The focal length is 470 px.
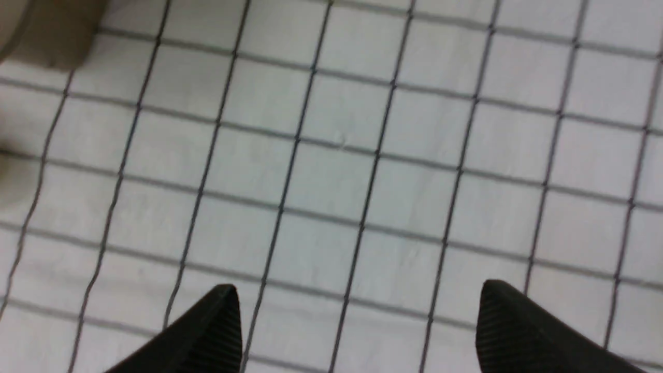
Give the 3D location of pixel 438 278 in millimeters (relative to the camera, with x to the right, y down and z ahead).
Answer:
(56, 48, 270)

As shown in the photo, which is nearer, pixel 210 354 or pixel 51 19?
pixel 210 354

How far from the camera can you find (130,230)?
27.6cm

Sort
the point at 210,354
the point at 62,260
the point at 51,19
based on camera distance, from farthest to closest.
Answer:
the point at 62,260 → the point at 51,19 → the point at 210,354

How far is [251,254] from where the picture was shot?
0.273 meters

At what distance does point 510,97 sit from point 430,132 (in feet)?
0.171

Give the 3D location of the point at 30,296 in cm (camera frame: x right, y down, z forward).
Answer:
(-17.9, 5.9, 27.2)

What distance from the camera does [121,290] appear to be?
27.2cm

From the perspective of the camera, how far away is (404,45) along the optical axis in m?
0.286

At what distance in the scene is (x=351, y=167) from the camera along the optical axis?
27.8 centimetres

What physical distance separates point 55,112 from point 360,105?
0.603 feet

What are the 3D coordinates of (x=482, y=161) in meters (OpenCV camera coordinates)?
(0.083, -0.019, 0.277)

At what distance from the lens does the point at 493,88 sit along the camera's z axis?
0.925 feet

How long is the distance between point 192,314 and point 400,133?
20.3 cm

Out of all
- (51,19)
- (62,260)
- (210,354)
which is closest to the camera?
(210,354)

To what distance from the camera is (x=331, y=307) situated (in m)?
0.269

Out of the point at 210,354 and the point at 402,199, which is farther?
the point at 402,199

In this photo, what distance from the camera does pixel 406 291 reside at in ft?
0.884

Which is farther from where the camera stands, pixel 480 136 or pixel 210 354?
pixel 480 136

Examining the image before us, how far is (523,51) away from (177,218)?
0.750ft

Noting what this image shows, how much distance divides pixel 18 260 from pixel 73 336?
2.21 inches

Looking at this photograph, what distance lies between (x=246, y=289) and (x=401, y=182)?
0.109 metres

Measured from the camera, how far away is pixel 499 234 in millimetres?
273
